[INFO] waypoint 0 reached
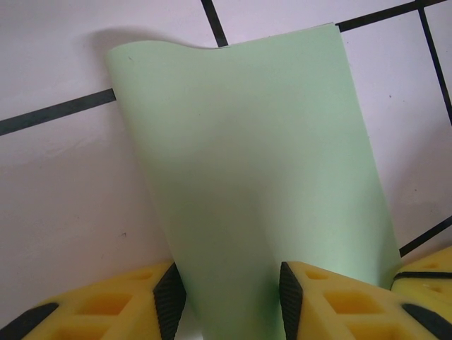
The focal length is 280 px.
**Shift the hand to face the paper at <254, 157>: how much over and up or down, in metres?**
The sideways and vertical offset from the gripper's axis to the paper at <254, 157> is 0.009 m to the right and 0.032 m up.

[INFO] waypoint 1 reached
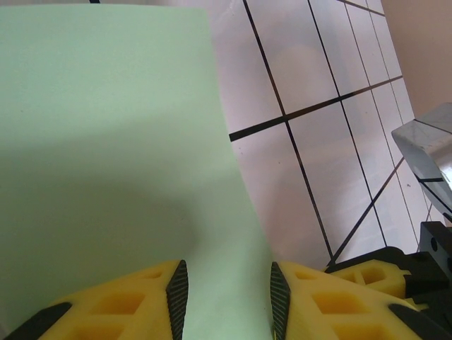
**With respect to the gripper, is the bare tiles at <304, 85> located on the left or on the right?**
To bring the tool in line with the bare tiles at <304, 85>, nudge it right.

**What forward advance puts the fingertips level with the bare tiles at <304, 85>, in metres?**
The fingertips would draw even with the bare tiles at <304, 85> after a forward move of 0.142 m.

